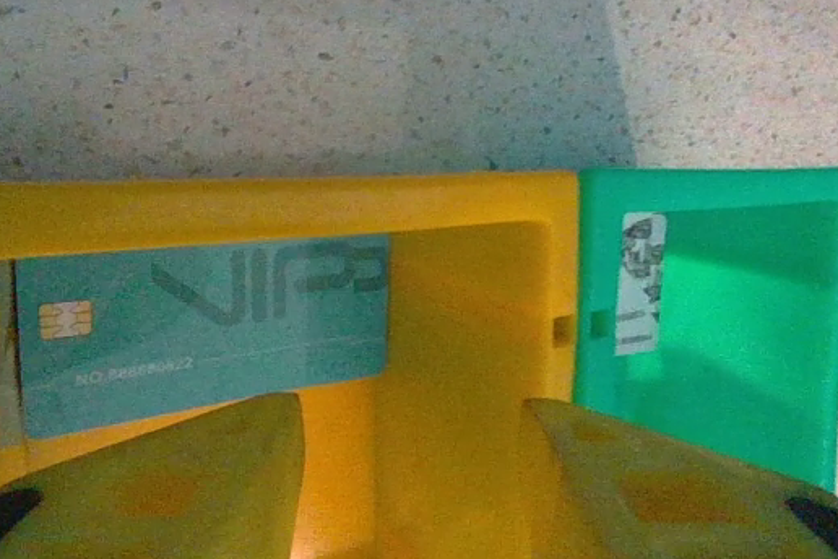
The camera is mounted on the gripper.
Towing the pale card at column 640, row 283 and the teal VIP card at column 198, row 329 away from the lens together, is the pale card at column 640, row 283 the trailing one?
No
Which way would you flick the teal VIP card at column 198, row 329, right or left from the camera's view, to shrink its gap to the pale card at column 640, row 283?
Right
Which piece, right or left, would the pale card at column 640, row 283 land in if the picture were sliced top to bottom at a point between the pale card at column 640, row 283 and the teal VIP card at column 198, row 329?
Right
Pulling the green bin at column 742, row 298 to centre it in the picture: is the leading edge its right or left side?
Left
